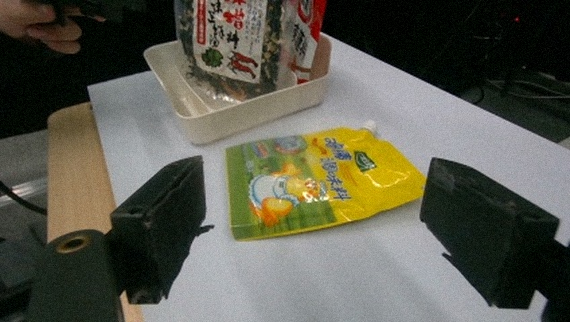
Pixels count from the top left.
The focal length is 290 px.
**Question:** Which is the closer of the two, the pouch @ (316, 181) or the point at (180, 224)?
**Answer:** the point at (180, 224)

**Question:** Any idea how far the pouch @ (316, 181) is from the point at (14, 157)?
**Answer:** 1671 mm

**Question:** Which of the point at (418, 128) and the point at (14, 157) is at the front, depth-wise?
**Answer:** the point at (418, 128)

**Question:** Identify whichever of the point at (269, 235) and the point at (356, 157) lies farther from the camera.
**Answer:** the point at (356, 157)

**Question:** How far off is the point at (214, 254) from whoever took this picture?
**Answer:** 268 mm

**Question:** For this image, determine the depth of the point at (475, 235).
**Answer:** 70 mm

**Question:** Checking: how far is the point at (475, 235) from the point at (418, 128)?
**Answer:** 363 mm

